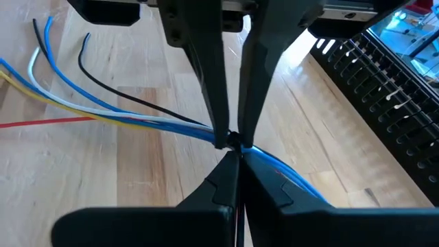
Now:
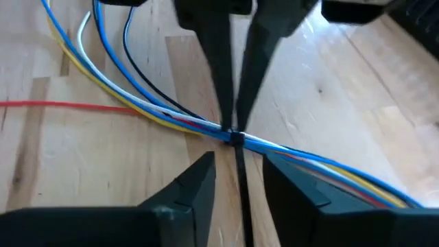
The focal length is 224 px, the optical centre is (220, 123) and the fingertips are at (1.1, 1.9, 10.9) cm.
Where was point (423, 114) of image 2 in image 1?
[355, 180]
